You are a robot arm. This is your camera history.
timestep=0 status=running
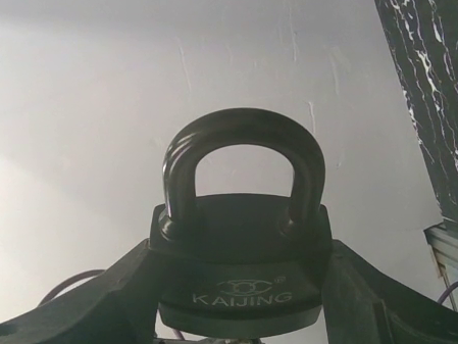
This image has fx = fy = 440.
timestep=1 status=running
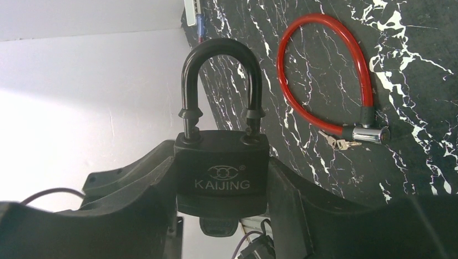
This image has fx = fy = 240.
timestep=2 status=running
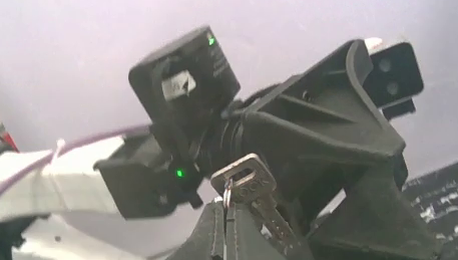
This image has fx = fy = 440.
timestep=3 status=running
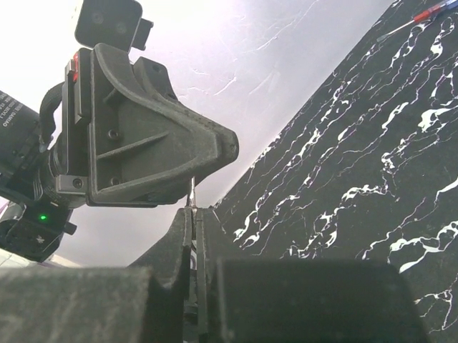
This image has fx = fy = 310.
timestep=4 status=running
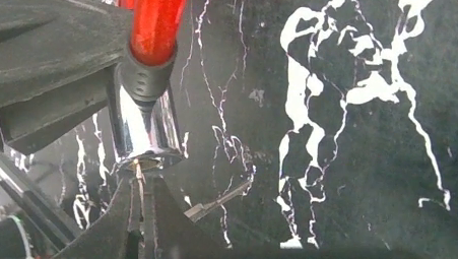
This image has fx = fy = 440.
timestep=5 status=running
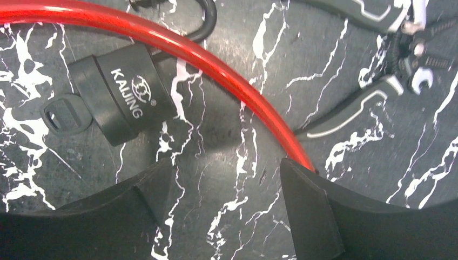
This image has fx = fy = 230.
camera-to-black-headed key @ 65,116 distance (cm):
14.7
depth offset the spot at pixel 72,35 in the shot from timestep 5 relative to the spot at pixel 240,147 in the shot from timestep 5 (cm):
-4.5
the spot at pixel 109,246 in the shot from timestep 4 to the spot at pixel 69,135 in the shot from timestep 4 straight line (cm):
29.8
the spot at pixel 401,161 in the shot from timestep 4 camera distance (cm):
17.1
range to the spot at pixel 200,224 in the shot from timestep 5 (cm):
20.9
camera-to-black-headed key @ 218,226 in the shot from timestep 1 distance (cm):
15.6
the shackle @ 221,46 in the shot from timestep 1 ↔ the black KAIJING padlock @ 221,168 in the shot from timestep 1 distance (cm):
6.2
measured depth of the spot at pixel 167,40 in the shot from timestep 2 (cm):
67.9
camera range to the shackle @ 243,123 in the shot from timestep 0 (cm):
11.6
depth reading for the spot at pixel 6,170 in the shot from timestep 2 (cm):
42.5
